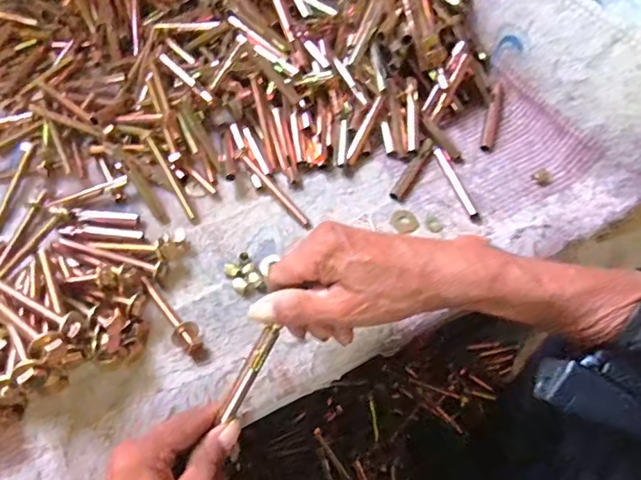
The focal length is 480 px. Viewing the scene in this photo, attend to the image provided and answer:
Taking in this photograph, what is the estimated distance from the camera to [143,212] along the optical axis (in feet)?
1.54

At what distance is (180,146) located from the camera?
1.599 feet

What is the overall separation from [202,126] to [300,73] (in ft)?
0.39

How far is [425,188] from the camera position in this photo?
19.76 inches

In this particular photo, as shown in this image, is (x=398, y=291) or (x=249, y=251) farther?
(x=249, y=251)

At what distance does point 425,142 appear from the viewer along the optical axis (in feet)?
1.70

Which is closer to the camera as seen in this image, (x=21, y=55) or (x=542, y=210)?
(x=542, y=210)

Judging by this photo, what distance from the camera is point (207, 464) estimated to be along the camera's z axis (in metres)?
0.30

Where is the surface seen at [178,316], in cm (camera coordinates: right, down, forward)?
(-12.7, 6.8, 41.6)

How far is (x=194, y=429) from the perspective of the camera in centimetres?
31.0

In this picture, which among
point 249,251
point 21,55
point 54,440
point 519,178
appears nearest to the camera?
point 54,440

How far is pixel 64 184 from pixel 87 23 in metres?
0.22

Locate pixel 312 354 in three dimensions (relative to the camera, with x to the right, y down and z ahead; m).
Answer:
(-0.007, 0.097, 0.404)

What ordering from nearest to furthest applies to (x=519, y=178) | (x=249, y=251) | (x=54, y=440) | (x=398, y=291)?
(x=398, y=291) < (x=54, y=440) < (x=249, y=251) < (x=519, y=178)

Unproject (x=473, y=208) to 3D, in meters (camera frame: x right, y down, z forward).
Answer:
(0.148, -0.031, 0.477)

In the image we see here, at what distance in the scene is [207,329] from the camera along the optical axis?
1.369 ft

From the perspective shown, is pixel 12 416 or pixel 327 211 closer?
pixel 12 416

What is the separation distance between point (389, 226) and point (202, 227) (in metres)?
0.19

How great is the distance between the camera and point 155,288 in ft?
1.40

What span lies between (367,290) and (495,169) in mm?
288

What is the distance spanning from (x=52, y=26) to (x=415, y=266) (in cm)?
55.8

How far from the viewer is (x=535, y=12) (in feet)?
1.58

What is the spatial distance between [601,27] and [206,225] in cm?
41.0
